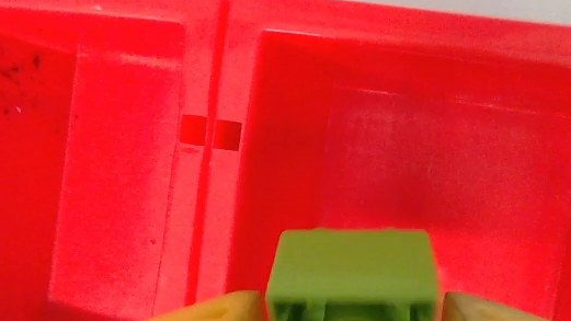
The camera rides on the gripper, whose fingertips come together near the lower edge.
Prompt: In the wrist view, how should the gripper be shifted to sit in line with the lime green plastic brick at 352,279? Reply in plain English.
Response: Shift it 0.000m to the left and 0.015m up.

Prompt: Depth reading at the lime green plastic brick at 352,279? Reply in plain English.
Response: I'd estimate 0.082m.

